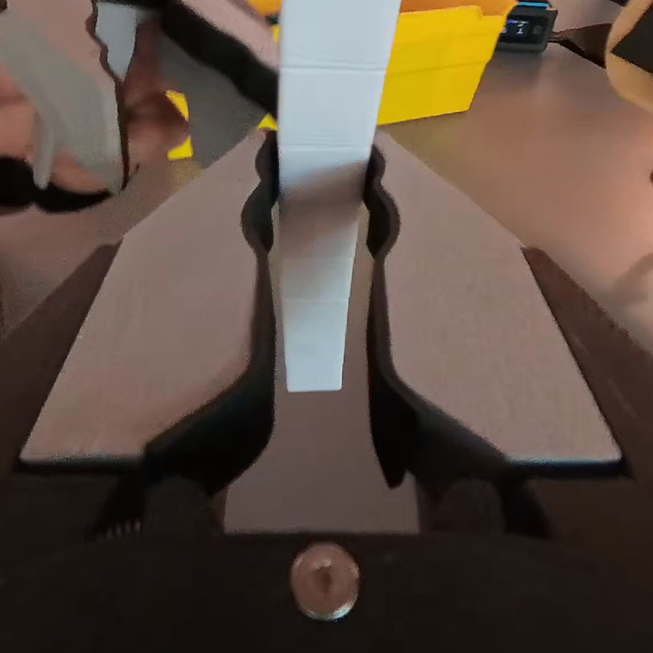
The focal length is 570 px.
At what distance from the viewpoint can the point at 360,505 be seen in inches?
10.62

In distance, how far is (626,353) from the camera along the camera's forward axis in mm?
80

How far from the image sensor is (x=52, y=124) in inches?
5.40

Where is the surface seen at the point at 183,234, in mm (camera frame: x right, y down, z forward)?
(-24, -17, 96)

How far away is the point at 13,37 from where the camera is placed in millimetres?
138

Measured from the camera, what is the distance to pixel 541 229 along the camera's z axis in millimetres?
388

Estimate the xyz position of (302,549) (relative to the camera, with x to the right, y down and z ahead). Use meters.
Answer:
(-0.002, 0.019, 0.058)

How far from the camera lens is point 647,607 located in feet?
0.183

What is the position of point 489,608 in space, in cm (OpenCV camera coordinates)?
(1.4, 2.2, 5.6)

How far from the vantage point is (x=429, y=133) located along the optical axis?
45.1cm

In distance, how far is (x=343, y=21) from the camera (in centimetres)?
8.7

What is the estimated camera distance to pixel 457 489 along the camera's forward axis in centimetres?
6.6
